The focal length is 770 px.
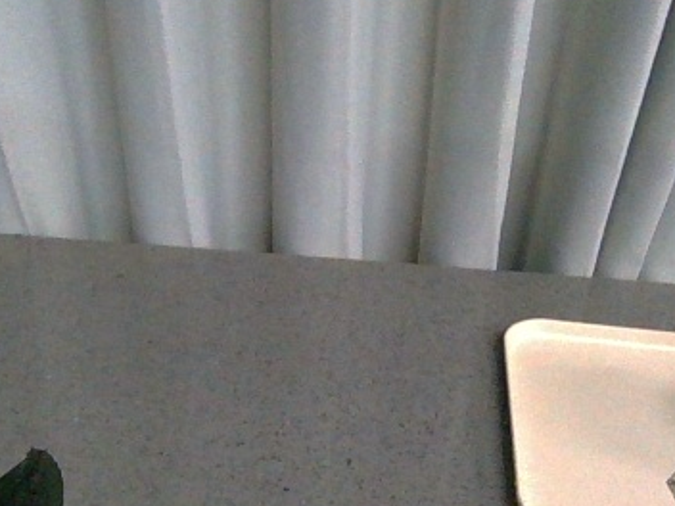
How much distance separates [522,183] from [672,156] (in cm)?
11.8

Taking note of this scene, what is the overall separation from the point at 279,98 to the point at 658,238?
33.8cm

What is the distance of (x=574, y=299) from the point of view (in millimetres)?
648

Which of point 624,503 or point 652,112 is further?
point 652,112

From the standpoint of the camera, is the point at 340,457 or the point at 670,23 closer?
the point at 340,457

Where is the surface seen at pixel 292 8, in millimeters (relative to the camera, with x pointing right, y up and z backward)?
(-34, 181, -584)

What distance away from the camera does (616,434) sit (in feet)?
1.586

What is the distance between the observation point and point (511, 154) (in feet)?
2.071

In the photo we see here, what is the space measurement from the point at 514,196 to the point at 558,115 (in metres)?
0.077

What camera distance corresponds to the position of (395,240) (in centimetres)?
70.4

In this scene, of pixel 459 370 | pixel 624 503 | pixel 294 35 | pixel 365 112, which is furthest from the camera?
pixel 365 112

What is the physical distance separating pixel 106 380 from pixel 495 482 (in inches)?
10.34

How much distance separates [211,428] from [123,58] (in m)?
0.313

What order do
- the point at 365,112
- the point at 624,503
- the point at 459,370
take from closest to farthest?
the point at 624,503 < the point at 459,370 < the point at 365,112

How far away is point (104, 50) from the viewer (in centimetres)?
63.0

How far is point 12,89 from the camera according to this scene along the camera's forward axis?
621 millimetres

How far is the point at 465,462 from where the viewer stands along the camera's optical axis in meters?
0.451

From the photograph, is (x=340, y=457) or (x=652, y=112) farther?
(x=652, y=112)

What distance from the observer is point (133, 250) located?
2.308 ft

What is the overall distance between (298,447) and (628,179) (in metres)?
0.354

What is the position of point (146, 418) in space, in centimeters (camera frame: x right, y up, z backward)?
(-12.1, -10.5, -47.3)

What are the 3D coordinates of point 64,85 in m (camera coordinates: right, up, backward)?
(-0.232, 0.142, -0.650)

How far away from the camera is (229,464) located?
43.7 cm
